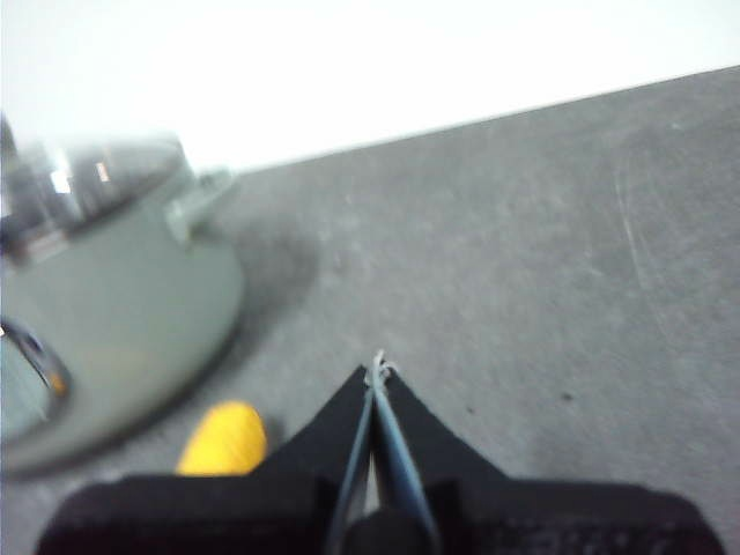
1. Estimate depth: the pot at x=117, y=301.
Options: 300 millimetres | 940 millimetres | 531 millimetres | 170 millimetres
300 millimetres
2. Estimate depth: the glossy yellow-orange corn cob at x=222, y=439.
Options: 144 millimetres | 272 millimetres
272 millimetres
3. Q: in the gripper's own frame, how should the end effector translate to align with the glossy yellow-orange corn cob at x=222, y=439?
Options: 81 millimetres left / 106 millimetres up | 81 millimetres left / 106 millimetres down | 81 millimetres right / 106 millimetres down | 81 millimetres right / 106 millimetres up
81 millimetres left / 106 millimetres down
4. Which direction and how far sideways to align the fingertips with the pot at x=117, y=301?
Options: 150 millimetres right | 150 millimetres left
150 millimetres left
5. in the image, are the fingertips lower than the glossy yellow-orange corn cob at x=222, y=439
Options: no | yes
no
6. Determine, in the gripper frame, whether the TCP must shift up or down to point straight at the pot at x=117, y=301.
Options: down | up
down
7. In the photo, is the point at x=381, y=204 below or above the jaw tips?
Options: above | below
above
